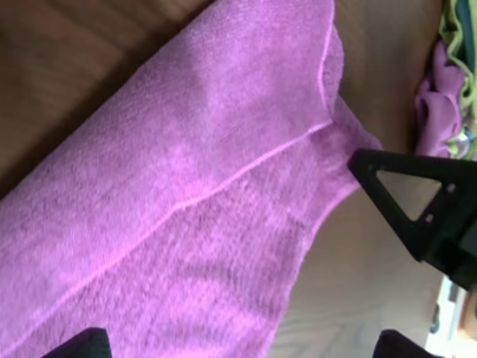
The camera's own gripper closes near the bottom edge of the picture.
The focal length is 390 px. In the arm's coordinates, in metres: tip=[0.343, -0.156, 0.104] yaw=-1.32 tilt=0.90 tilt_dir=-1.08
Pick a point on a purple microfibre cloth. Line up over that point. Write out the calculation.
Purple microfibre cloth: pixel (144, 242)
Where the gripper would land: (36, 247)
Offset right in the image ≈ 0.054 m
Offset up in the image ≈ -0.013 m
Image right, in the arm's axes = (cos(yaw), sin(yaw)) = (cos(-1.32), sin(-1.32)) = (0.248, -0.969)
Image up, in the arm's axes = (-sin(yaw), cos(yaw)) = (0.969, 0.248)
Move = offset right × image right + offset up × image up = 0.054 × (0.248, -0.969) + (-0.013) × (0.969, 0.248) = (0.001, -0.056) m
New position = tip + move = (0.343, -0.156) + (0.001, -0.056) = (0.344, -0.212) m
Length of the move = √(0.001² + (-0.056)²) = 0.056 m
Lined up to begin with (within 0.02 m)? 0.056 ≥ 0.02, so no
